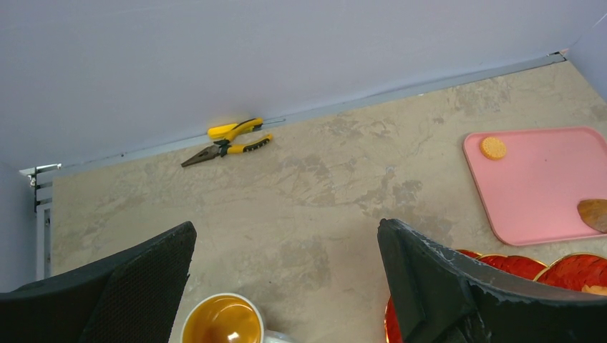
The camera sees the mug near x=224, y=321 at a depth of 0.42 meters.
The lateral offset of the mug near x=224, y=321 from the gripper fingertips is 0.11 meters left.
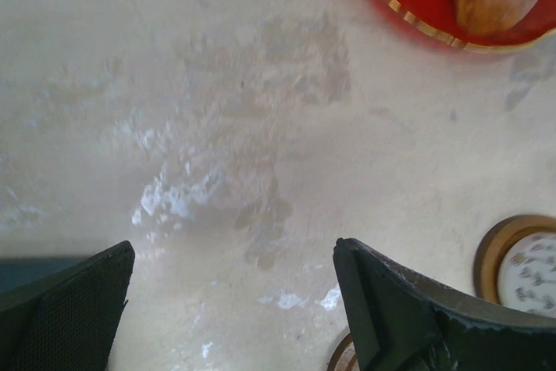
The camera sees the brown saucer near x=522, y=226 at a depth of 0.28 meters.
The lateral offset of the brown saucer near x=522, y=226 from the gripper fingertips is 0.24 meters right.
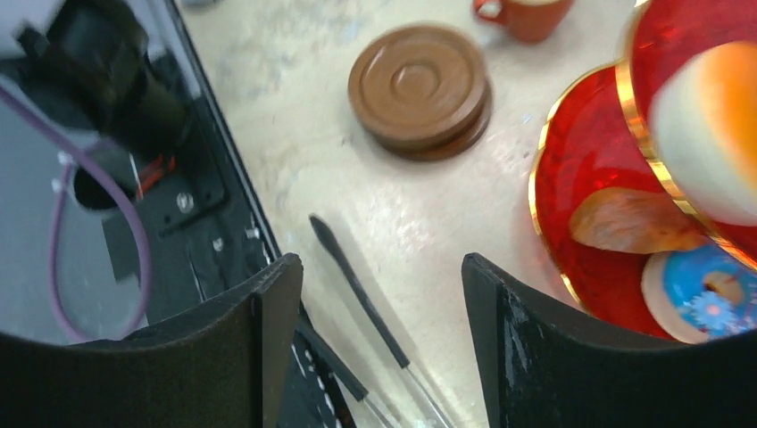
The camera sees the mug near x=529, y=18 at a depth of 0.30 meters.
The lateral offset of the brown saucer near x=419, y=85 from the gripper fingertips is 0.03 meters right.
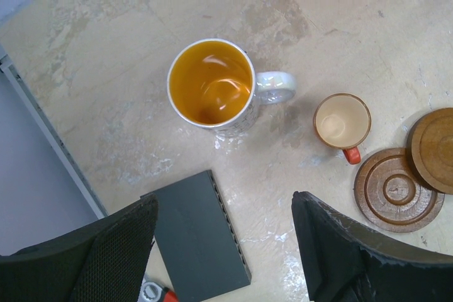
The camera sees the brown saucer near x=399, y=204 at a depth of 0.35 meters.
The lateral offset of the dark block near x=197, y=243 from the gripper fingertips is 0.05 meters left.
